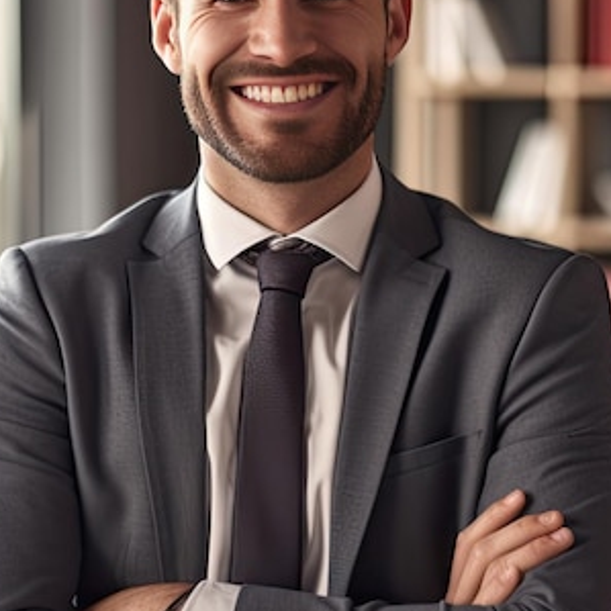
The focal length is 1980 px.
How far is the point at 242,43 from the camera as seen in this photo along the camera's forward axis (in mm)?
1899

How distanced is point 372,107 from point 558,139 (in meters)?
2.93

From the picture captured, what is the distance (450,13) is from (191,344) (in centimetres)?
303

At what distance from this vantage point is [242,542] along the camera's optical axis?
183 cm

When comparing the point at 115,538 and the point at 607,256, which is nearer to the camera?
the point at 115,538

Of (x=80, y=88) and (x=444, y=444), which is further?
(x=80, y=88)

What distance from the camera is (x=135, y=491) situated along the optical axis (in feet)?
6.17

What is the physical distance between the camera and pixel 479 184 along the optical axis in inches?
203

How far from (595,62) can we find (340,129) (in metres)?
3.02

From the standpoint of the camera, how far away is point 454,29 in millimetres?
4821

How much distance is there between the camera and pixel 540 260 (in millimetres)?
1948

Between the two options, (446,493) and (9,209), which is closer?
(446,493)

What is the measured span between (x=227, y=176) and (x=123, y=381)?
23 cm

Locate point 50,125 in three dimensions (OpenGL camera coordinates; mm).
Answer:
(-606, 427, -4699)

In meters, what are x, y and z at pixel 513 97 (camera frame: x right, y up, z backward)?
(0.53, 0.53, -5.04)

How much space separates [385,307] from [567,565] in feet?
1.03

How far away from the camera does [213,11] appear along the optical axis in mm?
1915

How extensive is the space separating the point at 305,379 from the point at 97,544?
256 mm

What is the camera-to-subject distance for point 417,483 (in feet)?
6.10

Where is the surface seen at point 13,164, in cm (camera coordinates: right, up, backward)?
(-70, 34, -472)

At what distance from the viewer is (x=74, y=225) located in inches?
185
